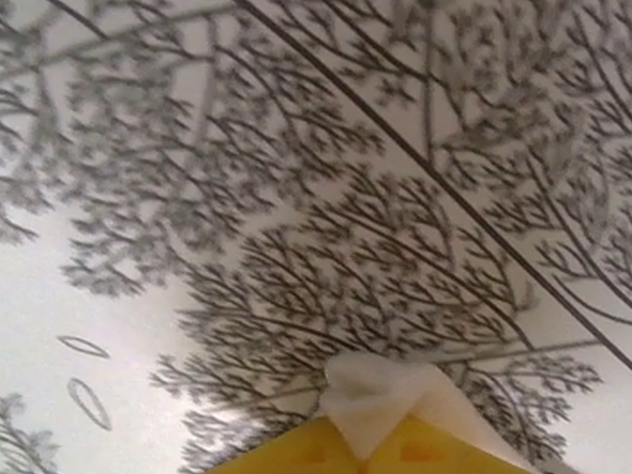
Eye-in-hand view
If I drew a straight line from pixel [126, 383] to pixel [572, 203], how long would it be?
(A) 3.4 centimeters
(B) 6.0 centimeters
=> B
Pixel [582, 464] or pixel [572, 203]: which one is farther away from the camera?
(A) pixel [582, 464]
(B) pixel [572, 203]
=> A
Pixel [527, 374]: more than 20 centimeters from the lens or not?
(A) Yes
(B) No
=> B
